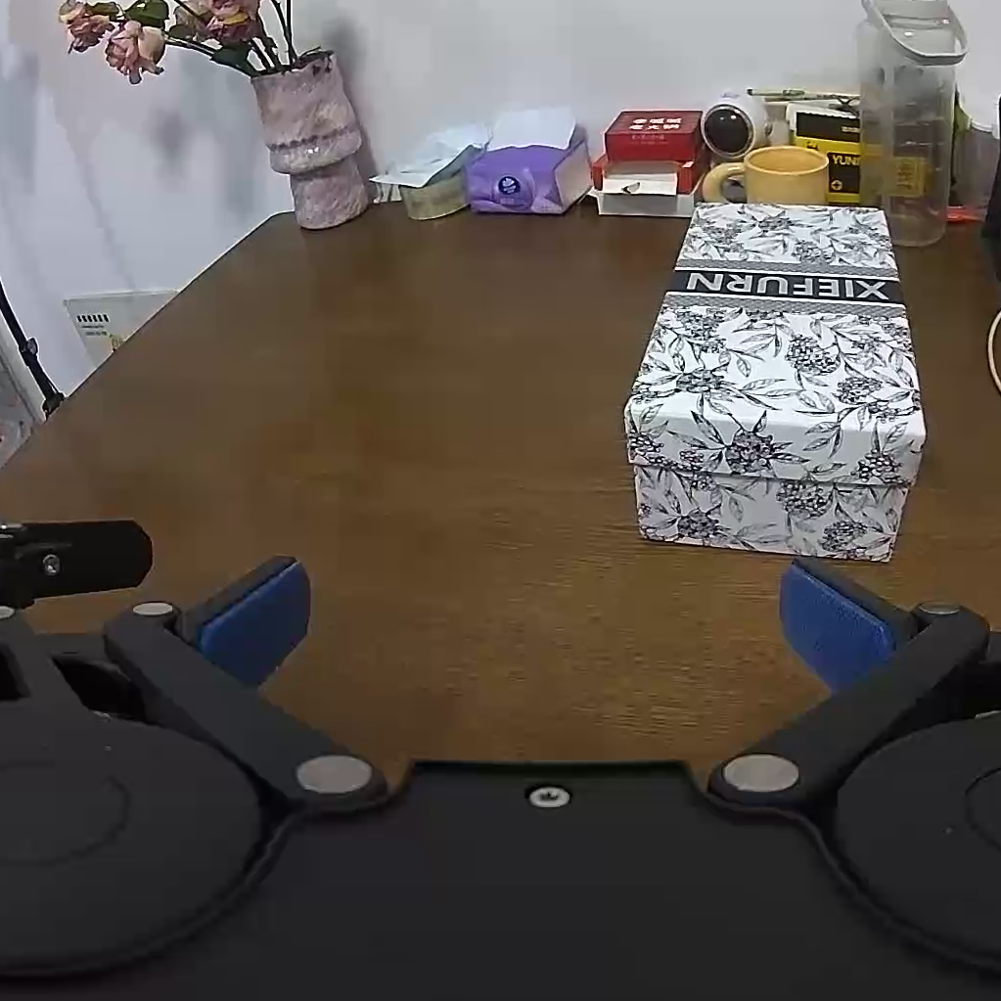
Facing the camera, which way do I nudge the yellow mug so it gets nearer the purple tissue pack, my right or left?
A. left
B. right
B
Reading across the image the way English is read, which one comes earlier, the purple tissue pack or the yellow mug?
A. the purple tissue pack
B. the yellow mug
A
